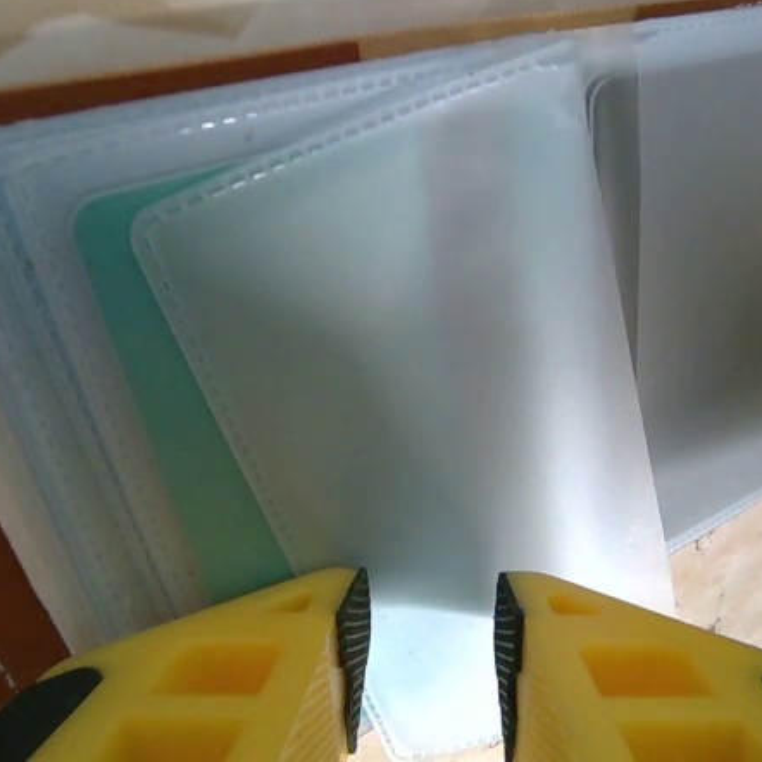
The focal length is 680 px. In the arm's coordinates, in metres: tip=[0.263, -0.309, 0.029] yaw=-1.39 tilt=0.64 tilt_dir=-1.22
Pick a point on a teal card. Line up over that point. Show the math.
Teal card: pixel (161, 402)
Spot straight below the gripper: (421, 593)
Gap right in the picture ≈ -0.030 m
Gap up in the picture ≈ 0.036 m
Picture right, in the arm's axes = (cos(yaw), sin(yaw)) = (cos(-1.39), sin(-1.39)) = (0.180, -0.984)
Picture up, in the arm's axes = (-sin(yaw), cos(yaw)) = (0.984, 0.180)
Move = gap right * picture right + gap up * picture up = -0.030 * (0.180, -0.984) + 0.036 * (0.984, 0.180) = (0.030, 0.036) m
New position = tip + move = (0.263, -0.309) + (0.030, 0.036) = (0.293, -0.273) m
Distance to move = sqrt(0.030^2 + 0.036^2) = 0.047 m
Lined up already (within 0.02 m)? 0.047 >= 0.02, so no
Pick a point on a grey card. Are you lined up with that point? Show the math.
Grey card: pixel (740, 243)
Spot straight below the gripper: (421, 593)
Gap right in the picture ≈ 0.061 m
Gap up in the picture ≈ 0.044 m
Picture right, in the arm's axes = (cos(yaw), sin(yaw)) = (cos(-1.39), sin(-1.39)) = (0.180, -0.984)
Picture up, in the arm's axes = (-sin(yaw), cos(yaw)) = (0.984, 0.180)
Move = gap right * picture right + gap up * picture up = 0.061 * (0.180, -0.984) + 0.044 * (0.984, 0.180) = (0.054, -0.052) m
New position = tip + move = (0.263, -0.309) + (0.054, -0.052) = (0.317, -0.361) m
Distance to move = sqrt(0.054^2 + (-0.052)^2) = 0.075 m
Lined up (within 0.02 m)? 0.075 >= 0.02, so no
